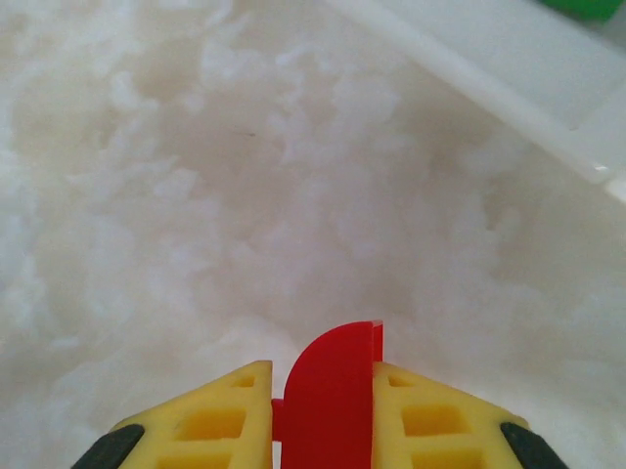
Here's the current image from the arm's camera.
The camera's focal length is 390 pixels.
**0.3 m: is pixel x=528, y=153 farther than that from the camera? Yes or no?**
no

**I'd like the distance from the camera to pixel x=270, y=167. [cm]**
16.3

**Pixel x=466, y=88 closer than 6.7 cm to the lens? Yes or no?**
no

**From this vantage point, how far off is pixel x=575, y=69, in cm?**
10.2

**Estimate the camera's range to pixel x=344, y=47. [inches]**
6.6

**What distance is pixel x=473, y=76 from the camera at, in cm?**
11.9

